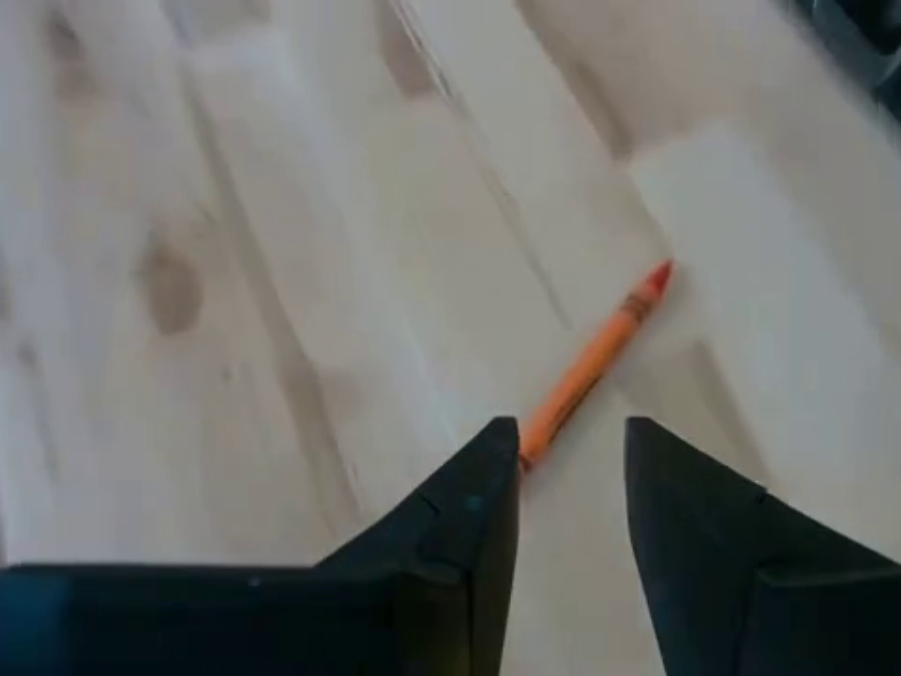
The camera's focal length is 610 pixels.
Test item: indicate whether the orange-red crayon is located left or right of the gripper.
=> right
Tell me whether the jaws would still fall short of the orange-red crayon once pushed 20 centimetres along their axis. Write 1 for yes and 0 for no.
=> 0
